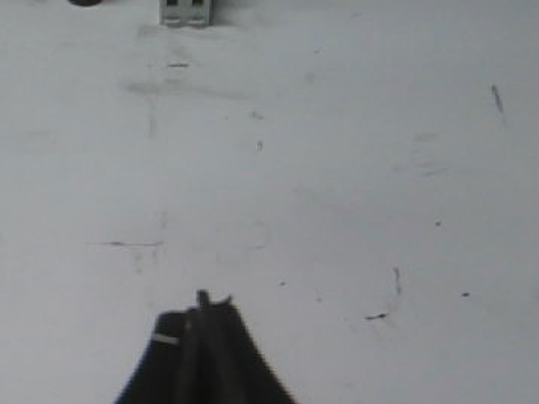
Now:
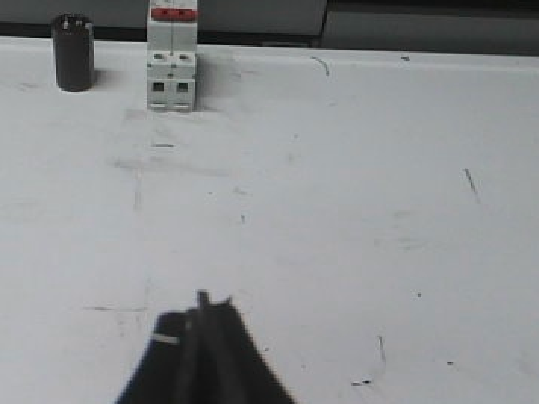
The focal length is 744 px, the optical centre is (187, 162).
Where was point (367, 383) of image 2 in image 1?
[381, 317]
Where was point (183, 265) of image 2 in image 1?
[199, 196]
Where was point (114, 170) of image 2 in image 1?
[127, 93]
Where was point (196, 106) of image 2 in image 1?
[211, 20]
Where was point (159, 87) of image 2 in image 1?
[173, 1]
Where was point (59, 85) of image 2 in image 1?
out of view
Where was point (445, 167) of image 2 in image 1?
[473, 83]
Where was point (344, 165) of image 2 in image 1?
[366, 83]
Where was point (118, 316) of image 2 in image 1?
[134, 252]
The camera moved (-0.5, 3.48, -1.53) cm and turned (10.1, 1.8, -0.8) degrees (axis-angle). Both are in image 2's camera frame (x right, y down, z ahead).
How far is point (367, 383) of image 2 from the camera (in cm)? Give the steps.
Same point in image 1: (381, 317)
Lens distortion: small
Corrected for the turn = (381, 317) rotated by (-10.1, -1.8, 0.8) degrees = (363, 461)
Disparity in y = 461 - 383 = 78 px
Pixels from centre = 461 - 162 = 299 px
Depth = (focal length * move down - pixels from centre * move ahead) / disparity = (744 * 3.48 - 299 * (-1.53)) / 78 = (2589.12 - (-457.47)) / 78 = 3046.59 / 78 = 39.1 cm
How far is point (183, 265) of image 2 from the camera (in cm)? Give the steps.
Same point in image 1: (199, 196)
Lens distortion: small
Corrected for the turn = (199, 196) rotated by (-10.1, -1.8, 0.8) degrees = (174, 330)
Disparity in y = 330 - 265 = 65 px
Pixels from centre = 330 - 162 = 168 px
Depth = (focal length * move down - pixels from centre * move ahead) / disparity = (744 * 3.48 - 168 * (-1.53)) / 65 = (2589.12 - (-257.04)) / 65 = 2846.16 / 65 = 43.8 cm
